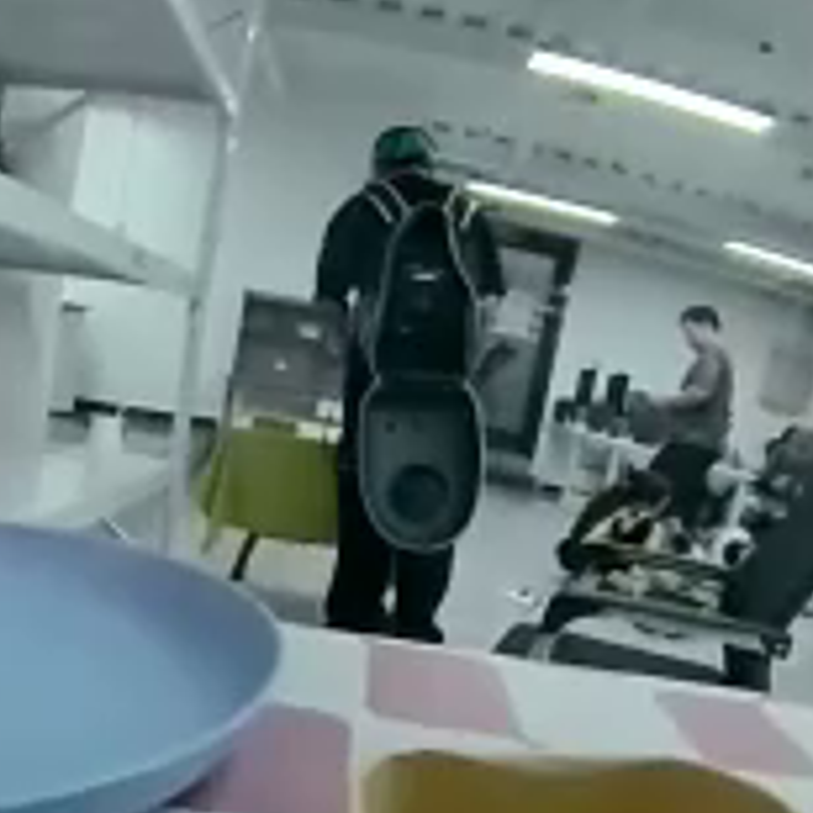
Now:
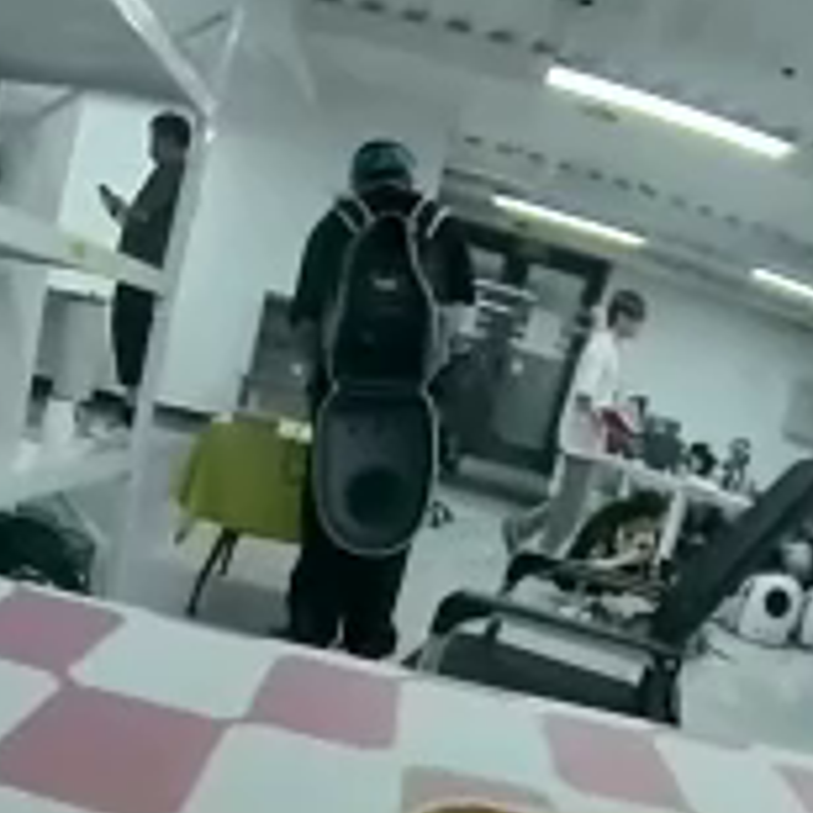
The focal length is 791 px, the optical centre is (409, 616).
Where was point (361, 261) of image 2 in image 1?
[402, 253]
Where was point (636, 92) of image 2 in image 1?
[615, 73]
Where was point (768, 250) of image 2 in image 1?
[738, 221]
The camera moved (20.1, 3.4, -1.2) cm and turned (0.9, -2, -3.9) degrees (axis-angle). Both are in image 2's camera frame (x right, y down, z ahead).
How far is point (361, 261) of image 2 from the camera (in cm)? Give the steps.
Match in image 1: (402, 253)
Lens distortion: too large to triangulate
Estimated depth ~ 190.6 cm
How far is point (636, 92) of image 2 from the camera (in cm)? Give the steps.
Match in image 1: (615, 73)
Lens distortion: too large to triangulate
Estimated depth ~ 323.3 cm
